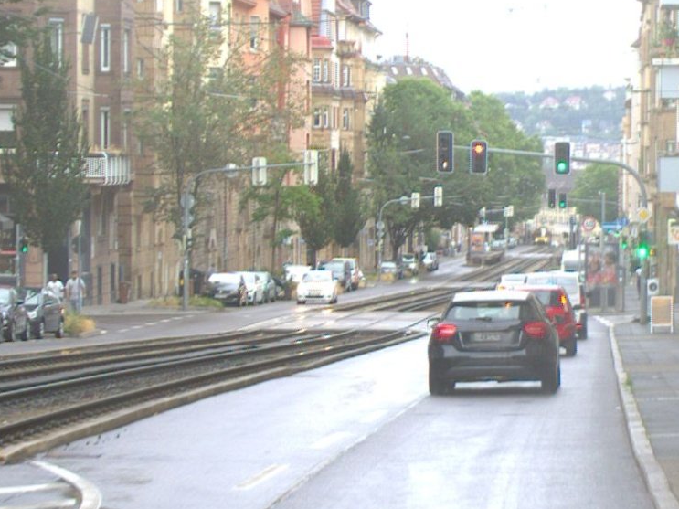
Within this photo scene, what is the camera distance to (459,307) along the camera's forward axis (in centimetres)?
4494

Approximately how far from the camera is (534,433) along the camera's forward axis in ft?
91.7

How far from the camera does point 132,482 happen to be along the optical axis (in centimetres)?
2153

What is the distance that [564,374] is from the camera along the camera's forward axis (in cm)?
4257

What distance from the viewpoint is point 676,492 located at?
20.7 metres

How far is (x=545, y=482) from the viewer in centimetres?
2150

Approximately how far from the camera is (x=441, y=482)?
70.5 ft

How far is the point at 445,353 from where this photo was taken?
42.3 m

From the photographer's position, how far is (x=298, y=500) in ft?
65.0
